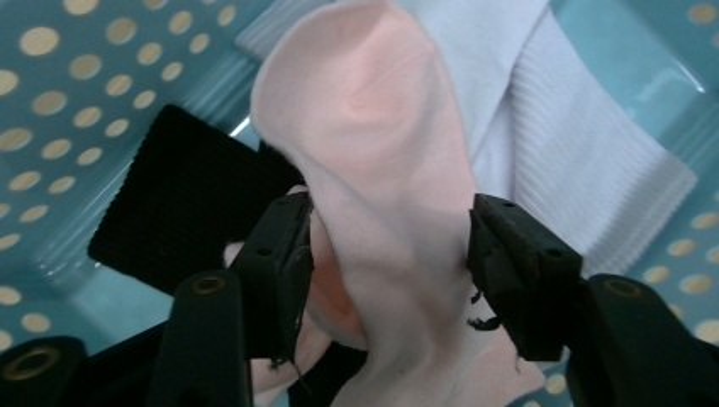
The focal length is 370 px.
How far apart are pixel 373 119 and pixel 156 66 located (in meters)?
0.084

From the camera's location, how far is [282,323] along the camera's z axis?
71 mm

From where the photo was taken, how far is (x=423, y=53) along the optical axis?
0.361 ft

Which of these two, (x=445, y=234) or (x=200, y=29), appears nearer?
(x=445, y=234)

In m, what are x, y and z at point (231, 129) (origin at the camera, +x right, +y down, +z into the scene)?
(-0.055, -0.032, 0.159)

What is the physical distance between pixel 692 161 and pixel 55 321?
0.284 m

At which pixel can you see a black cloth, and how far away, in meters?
(187, 199), 0.152 meters

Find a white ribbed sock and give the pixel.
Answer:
(577,160)

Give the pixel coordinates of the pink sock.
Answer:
(382,178)

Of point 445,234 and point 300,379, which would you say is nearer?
point 445,234

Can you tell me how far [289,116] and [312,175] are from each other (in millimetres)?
21

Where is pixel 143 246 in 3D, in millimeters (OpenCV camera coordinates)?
(-89, 18, 152)

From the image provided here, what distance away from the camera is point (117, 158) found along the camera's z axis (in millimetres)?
151

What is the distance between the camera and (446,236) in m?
0.099

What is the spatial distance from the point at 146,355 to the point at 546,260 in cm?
7.5

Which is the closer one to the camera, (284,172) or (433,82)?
(433,82)

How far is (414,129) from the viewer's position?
107 mm

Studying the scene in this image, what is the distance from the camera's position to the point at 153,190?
15.1 cm

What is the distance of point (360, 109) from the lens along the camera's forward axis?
0.109m

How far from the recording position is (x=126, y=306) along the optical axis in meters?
0.159
